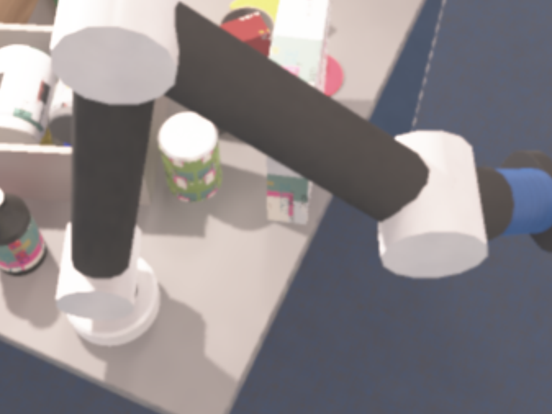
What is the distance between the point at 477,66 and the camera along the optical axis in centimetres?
239.5

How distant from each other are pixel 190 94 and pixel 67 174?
0.50 metres

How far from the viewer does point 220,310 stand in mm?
1021

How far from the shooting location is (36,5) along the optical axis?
127.0 cm

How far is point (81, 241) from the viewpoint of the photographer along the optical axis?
82.2 cm

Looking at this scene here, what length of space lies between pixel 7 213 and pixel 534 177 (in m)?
0.59

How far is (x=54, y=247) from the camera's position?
106.4 cm

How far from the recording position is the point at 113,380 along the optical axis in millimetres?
979

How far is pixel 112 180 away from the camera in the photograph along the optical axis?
0.71m

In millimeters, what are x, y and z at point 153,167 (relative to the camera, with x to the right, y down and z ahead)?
(-164, -53, 1090)

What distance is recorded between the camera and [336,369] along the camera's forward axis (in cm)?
194.6

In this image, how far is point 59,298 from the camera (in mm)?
895

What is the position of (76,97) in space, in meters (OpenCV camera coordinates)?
(-0.154, -0.085, 0.629)

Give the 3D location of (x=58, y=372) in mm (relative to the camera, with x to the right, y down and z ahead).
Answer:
(-508, 384, 1945)
